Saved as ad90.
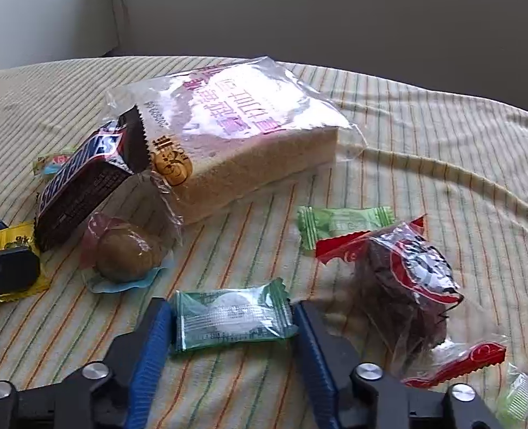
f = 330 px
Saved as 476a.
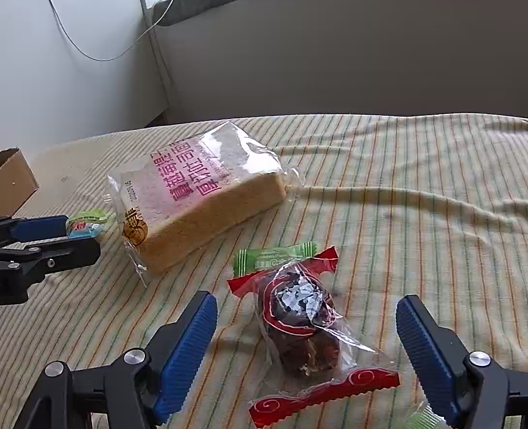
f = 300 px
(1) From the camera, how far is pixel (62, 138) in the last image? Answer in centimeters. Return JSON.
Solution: {"estimate_cm": 52.4}
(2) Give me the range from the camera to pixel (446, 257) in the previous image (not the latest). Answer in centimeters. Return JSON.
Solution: {"estimate_cm": 14.4}
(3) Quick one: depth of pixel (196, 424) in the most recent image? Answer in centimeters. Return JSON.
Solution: {"estimate_cm": 10.5}
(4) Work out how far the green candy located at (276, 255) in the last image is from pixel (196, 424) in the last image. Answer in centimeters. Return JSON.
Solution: {"estimate_cm": 9.9}
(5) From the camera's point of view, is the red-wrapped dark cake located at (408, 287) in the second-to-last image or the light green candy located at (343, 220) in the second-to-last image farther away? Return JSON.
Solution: {"estimate": "light green candy"}
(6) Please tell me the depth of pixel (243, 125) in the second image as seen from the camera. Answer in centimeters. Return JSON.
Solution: {"estimate_cm": 30.7}
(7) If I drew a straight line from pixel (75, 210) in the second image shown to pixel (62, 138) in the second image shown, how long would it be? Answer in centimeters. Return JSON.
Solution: {"estimate_cm": 39.5}
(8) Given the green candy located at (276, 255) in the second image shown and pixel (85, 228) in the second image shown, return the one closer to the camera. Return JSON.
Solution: {"estimate": "green candy located at (276, 255) in the second image shown"}
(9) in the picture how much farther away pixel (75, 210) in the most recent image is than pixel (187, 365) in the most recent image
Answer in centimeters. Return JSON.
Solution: {"estimate_cm": 17.9}
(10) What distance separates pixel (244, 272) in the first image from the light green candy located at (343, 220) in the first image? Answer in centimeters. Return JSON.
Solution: {"estimate_cm": 5.3}
